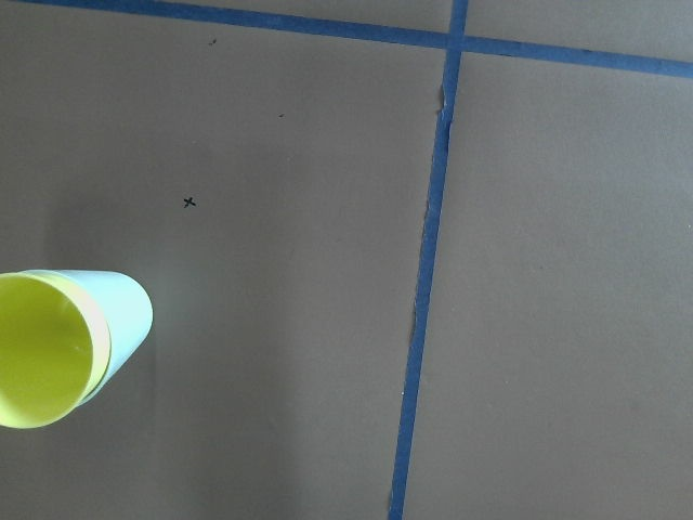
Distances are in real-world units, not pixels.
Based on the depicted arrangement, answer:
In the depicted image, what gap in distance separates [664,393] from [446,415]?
0.154 metres

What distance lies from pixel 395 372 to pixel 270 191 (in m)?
0.151

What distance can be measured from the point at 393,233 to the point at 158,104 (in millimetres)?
178

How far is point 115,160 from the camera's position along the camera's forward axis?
33.4 cm

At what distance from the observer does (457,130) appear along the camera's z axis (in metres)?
0.334

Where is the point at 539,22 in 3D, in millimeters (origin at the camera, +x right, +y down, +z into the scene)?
(126, -155, 328)

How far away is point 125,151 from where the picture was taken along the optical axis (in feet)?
1.095

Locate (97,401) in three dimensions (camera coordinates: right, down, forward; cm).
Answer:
(-17.4, 10.0, 34.8)

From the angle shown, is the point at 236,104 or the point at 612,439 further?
the point at 612,439

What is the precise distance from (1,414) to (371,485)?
233mm

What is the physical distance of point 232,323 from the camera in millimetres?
344

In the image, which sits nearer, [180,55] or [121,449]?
[180,55]

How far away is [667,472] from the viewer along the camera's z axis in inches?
14.02

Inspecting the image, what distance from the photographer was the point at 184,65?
32.9 centimetres

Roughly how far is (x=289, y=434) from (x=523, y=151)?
9.94 inches

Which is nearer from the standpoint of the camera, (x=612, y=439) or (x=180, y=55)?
(x=180, y=55)

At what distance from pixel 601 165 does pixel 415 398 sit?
0.203 m

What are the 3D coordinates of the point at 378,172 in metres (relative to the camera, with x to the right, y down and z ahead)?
(0.021, -0.057, 0.336)

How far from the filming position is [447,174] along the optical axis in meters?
0.337

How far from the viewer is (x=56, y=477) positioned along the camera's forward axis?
352 mm

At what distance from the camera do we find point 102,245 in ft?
1.113
